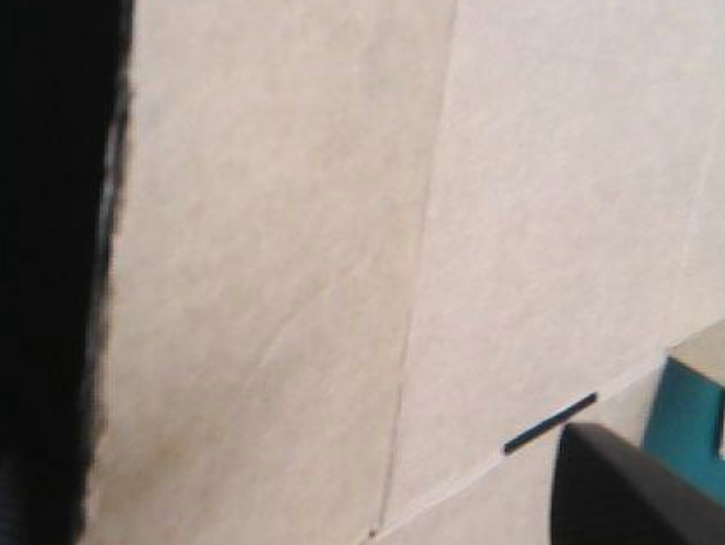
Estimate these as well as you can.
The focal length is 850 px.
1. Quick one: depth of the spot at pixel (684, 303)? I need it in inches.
~13.1 inches.
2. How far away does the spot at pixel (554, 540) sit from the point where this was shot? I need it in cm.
~12.3 centimetres.
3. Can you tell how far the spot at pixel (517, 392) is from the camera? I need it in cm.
~24.2 centimetres.
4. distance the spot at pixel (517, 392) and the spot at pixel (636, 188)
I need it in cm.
~7.6 centimetres.
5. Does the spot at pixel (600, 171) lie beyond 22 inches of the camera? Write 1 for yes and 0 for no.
0
